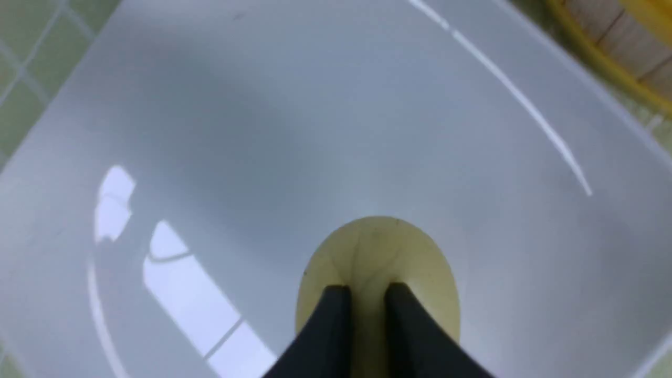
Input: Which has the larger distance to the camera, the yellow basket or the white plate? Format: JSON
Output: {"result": "white plate"}
